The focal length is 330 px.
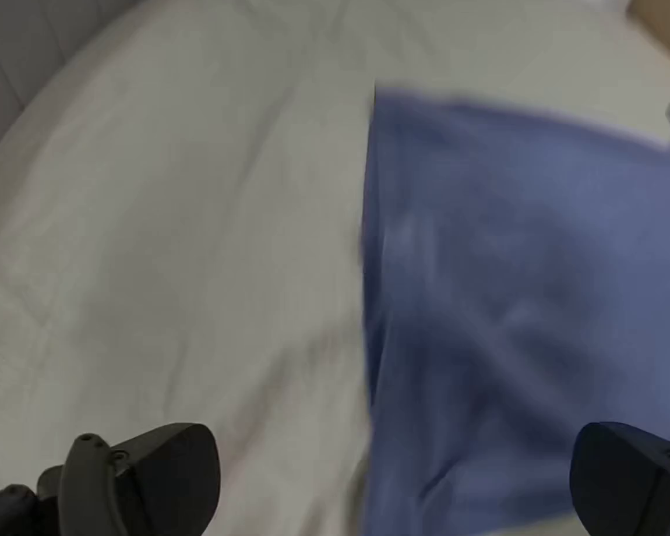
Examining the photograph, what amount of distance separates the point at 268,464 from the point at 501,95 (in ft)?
1.180

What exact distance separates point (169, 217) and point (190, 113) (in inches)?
4.86

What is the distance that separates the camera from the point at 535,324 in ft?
0.570

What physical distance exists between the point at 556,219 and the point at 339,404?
0.197 m

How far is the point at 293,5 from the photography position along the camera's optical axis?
1.298 ft

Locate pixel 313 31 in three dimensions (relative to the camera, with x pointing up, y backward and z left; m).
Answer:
(0.290, -0.343, 0.039)

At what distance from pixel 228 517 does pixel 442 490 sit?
0.115 metres

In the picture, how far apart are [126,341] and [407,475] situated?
0.185m

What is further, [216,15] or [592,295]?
[216,15]

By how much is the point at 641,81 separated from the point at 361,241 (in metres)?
0.579

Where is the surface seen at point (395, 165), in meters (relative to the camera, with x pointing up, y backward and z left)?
(0.075, -0.231, -0.043)

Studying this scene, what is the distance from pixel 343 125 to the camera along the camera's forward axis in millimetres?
254

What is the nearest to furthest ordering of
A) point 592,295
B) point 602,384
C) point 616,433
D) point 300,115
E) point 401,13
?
point 616,433 → point 602,384 → point 592,295 → point 300,115 → point 401,13

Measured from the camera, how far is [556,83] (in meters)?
0.290

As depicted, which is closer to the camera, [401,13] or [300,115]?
[300,115]

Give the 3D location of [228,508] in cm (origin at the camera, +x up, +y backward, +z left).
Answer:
(-12.5, -14.2, 6.3)

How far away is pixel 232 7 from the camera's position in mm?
419

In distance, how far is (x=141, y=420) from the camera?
0.538ft

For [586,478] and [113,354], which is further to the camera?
[113,354]

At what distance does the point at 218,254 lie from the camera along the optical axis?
0.208 metres

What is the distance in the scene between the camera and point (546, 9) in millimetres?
430

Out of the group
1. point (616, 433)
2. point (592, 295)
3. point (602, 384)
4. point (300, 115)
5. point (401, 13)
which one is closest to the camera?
point (616, 433)

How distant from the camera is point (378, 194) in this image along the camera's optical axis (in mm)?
220
